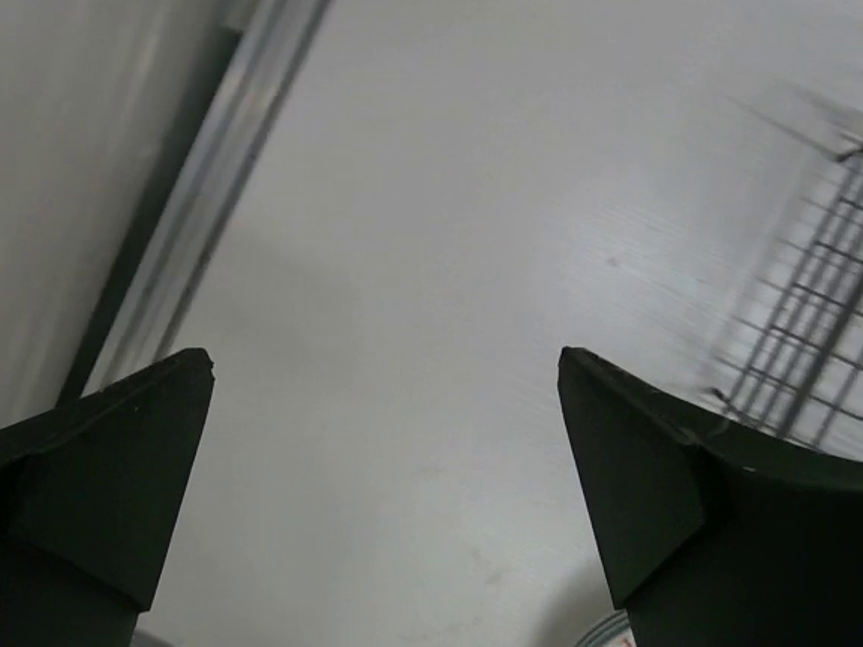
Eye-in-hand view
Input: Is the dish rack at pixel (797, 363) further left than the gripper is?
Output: Nope.
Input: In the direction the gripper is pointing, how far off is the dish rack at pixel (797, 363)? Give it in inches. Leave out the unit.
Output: 5.2
